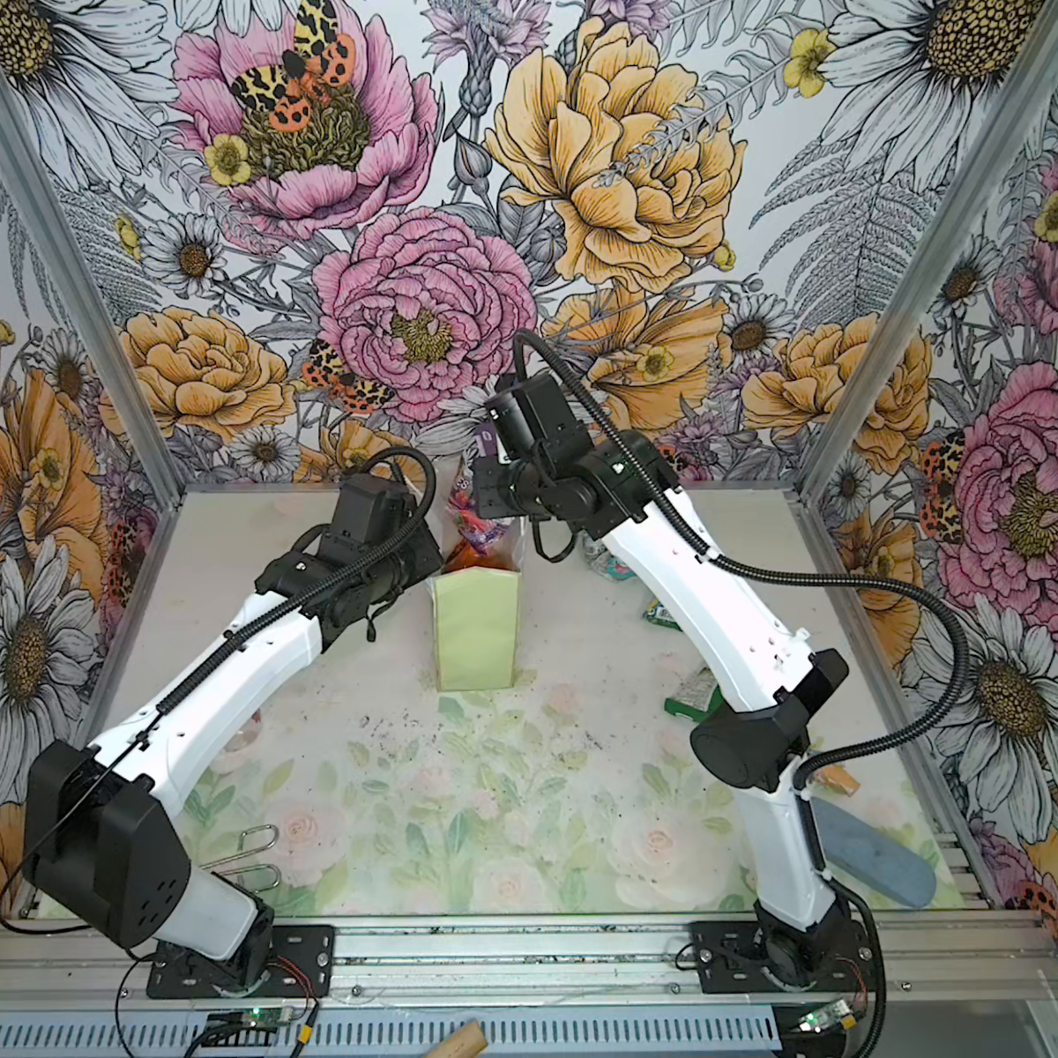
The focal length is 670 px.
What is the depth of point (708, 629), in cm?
52.7
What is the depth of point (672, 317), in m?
1.017
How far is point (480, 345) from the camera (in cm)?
105.2
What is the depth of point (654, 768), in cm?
90.5
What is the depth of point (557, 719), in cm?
94.6
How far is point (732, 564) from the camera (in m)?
0.511
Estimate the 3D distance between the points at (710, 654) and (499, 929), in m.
0.467
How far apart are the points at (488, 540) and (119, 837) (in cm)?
49.4
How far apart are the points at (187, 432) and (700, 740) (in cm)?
99.3
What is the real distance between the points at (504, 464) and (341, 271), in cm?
46.5
